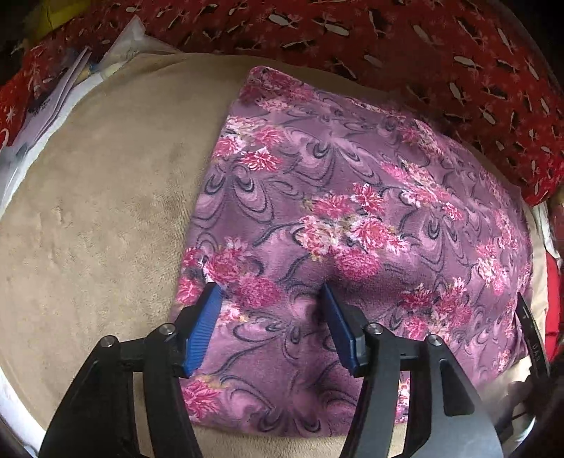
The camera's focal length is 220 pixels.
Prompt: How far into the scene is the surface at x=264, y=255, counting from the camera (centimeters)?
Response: I'd say 11cm.

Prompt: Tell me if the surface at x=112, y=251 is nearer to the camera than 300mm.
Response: Yes.

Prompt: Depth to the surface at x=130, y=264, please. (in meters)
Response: Roughly 0.11m.

